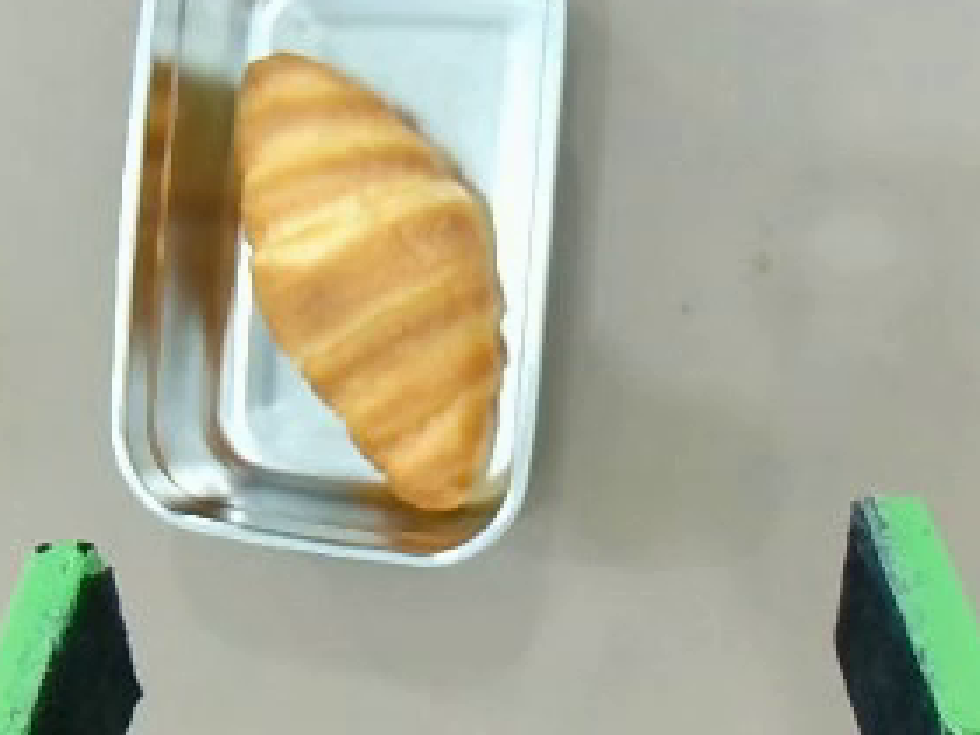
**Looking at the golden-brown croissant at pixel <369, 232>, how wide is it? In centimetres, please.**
6.8 centimetres

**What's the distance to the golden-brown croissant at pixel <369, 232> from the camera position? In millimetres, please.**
349 millimetres

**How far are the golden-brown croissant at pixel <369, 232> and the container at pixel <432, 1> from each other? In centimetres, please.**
8.7 centimetres

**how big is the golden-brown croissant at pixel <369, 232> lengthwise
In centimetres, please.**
12.7 centimetres

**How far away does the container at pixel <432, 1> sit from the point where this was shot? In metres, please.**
0.393 metres

